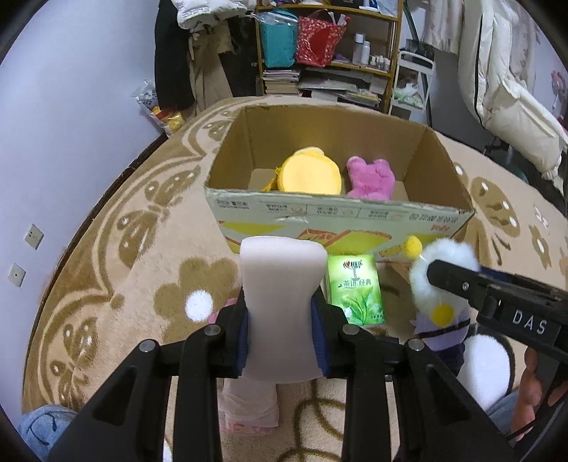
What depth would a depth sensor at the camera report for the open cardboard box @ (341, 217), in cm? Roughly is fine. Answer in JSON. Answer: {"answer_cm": 17}
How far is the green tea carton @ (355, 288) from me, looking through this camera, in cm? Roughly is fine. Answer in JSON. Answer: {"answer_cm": 20}
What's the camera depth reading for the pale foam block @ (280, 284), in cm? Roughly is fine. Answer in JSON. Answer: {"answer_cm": 10}
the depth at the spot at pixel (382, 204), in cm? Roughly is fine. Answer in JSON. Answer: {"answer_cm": 15}
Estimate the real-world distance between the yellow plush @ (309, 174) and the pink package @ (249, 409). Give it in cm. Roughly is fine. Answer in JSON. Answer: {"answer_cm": 25}
